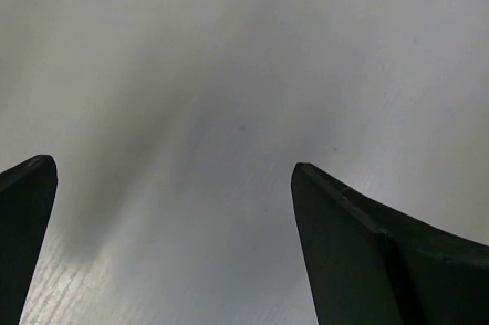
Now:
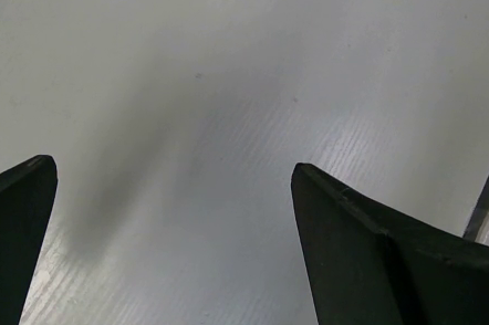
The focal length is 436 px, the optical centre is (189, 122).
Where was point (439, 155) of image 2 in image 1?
[475, 202]
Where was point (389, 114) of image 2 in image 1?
[425, 162]
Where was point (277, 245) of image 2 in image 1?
hidden
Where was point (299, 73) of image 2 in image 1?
[336, 123]
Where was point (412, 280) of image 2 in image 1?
on the gripper
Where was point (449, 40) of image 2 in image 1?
[481, 86]
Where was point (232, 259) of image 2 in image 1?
[277, 313]
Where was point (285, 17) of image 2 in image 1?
[322, 67]
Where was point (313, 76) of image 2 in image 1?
[350, 126]
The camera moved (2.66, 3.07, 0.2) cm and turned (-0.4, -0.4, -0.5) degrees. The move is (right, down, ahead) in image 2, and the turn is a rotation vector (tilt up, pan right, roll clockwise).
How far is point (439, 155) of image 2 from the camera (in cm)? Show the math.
Match in image 1: (475, 202)
Lens distortion: small
With the camera's turn undone = (475, 202) rotated by (0.4, 0.4, 0.5) degrees = (478, 202)
Shift in y = 202 - 155 = 47 px
Pixels from centre = 202 - 122 = 80 px
Depth = (focal length · move down - pixels from centre · move ahead) / shift = (436 · 3.07 - 80 · 0.2) / 47 = (1338.52 - 16) / 47 = 1322.52 / 47 = 28.1 cm
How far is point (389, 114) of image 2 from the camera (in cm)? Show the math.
Match in image 1: (425, 162)
Lens distortion: small
With the camera's turn undone = (425, 162) rotated by (0.4, 0.4, 0.5) degrees = (428, 161)
Shift in y = 161 - 114 = 47 px
Pixels from centre = 161 - 122 = 39 px
Depth = (focal length · move down - pixels from centre · move ahead) / shift = (436 · 3.07 - 39 · 0.2) / 47 = (1338.52 - 7.8) / 47 = 1330.72 / 47 = 28.3 cm
